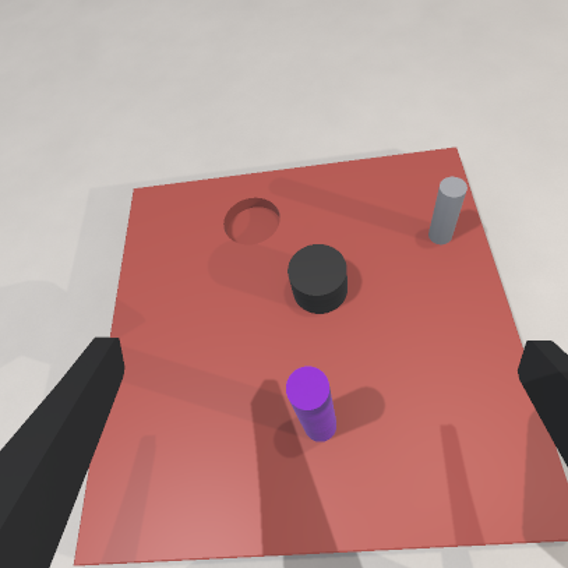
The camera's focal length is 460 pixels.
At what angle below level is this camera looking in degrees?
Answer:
61°
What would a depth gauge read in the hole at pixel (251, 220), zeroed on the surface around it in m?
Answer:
0.008 metres
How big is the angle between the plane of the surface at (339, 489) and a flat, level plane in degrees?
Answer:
0°
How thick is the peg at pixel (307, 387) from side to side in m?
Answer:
0.012 metres
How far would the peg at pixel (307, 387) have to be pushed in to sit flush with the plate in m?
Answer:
0.049 metres
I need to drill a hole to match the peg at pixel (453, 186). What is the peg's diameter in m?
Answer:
0.010 metres
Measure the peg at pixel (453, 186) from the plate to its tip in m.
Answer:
0.033 metres
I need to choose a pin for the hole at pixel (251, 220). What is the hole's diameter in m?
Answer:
0.028 metres
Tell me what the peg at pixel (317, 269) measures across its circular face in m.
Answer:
0.024 metres
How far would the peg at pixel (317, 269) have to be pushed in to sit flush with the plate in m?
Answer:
0.017 metres
